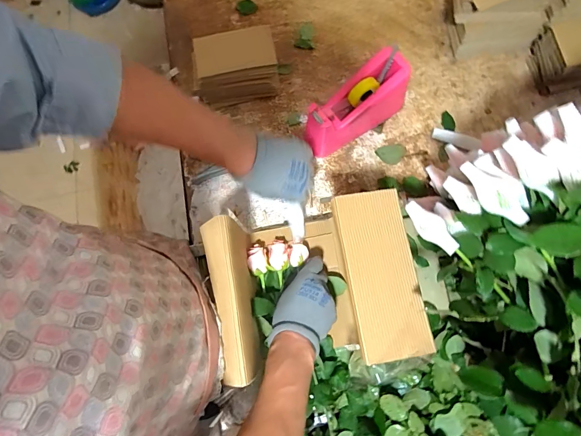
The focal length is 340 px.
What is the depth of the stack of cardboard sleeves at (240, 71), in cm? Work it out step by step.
Edge pixels: (194, 76), (277, 60)
Real span ≈ 15.4 cm
Span in the image = √((277 − 194)² + (76 − 60)²) = 85 px
Depth = focal length × real span / span in the image = 340 × 15.4 / 85 = 61.6 cm
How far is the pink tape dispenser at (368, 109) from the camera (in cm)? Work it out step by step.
Edge pixels: (309, 145), (409, 64)
Real span ≈ 22.6 cm
Span in the image = √((409 − 309)² + (145 − 64)²) = 129 px
Depth = focal length × real span / span in the image = 340 × 22.6 / 129 = 59.6 cm
